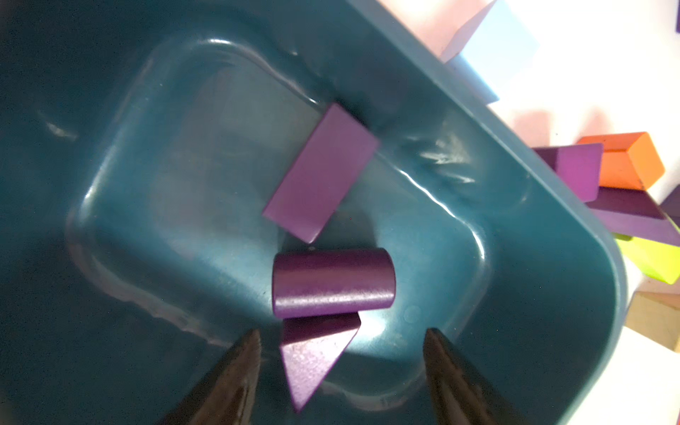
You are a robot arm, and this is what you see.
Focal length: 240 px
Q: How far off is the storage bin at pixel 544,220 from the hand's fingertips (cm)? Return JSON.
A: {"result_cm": 9.5}
